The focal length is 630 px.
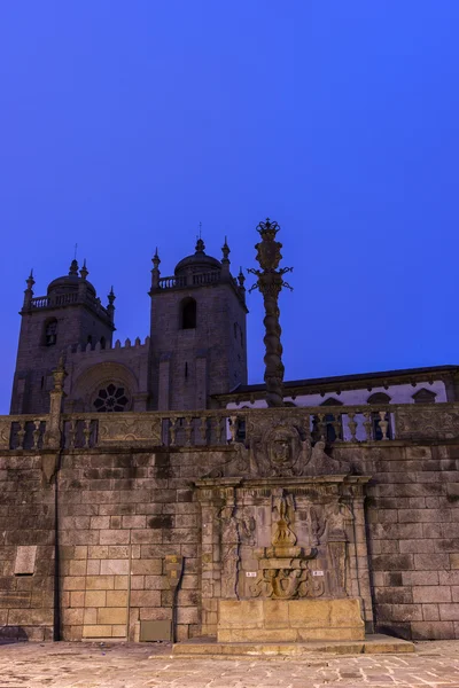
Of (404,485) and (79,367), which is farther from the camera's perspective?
(79,367)

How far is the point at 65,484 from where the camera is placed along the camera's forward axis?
46.1ft

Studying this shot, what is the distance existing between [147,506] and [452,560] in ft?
21.2

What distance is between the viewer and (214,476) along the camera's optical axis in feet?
44.2

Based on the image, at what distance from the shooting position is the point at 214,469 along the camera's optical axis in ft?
44.8

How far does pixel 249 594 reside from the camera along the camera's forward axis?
41.1 feet

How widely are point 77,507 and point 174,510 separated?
217 centimetres

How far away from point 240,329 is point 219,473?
3802 centimetres

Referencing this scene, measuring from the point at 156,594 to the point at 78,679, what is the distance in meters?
4.98

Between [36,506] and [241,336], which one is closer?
[36,506]

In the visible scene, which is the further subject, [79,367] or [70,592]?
[79,367]

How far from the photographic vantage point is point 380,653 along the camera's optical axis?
1021cm

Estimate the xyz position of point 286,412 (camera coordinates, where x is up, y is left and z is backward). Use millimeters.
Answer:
(-1526, -1270, -14055)

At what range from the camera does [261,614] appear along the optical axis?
11.6 metres

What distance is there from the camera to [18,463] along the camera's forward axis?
47.0 ft

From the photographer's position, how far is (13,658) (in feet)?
33.9

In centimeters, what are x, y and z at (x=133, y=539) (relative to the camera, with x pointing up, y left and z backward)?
(-421, 206, -1352)

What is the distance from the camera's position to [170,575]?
1311 cm

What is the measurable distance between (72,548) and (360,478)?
6.33 metres

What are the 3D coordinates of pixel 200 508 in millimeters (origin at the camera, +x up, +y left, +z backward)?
(-3513, 624, -13414)

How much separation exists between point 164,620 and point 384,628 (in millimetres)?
4422
